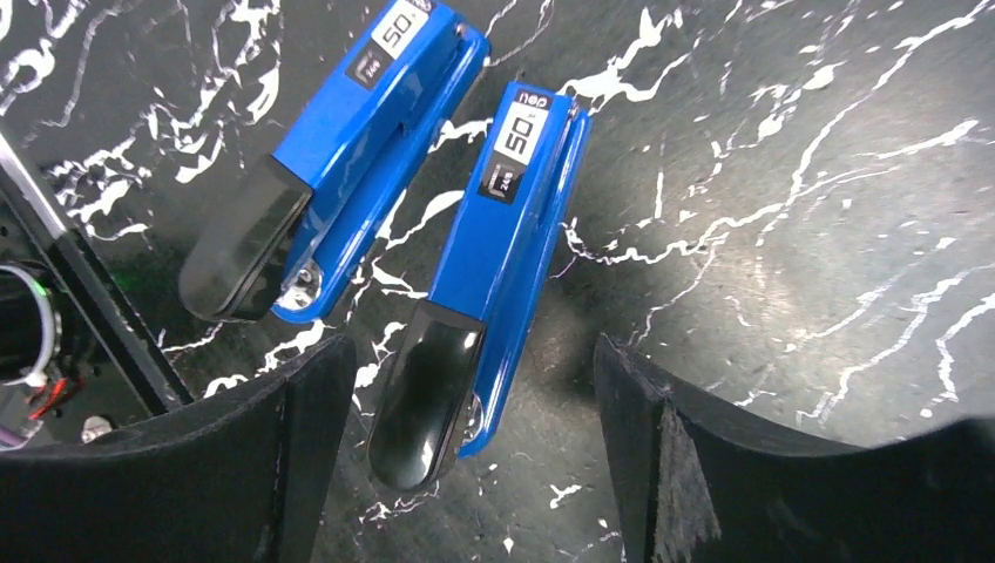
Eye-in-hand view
lateral correction for the blue metal stapler at column 447, row 386: Left by 0.8 cm
the blue metal stapler at column 447, row 386 observed depth: 16.3 cm
